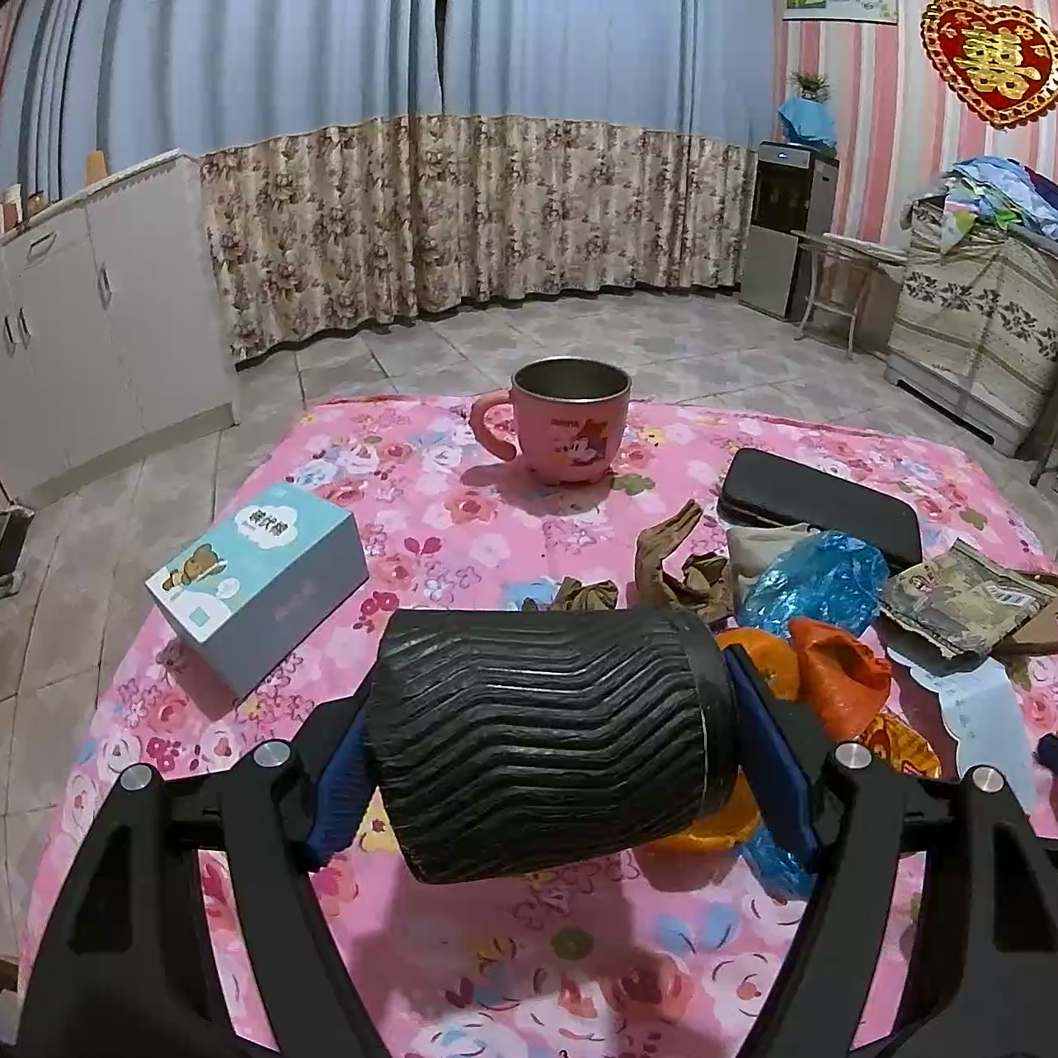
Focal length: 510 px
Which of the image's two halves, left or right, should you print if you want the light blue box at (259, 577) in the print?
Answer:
Left
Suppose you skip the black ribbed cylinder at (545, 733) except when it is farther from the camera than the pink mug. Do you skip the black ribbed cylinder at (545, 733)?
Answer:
Yes
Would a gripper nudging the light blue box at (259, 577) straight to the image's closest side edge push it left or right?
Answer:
Left
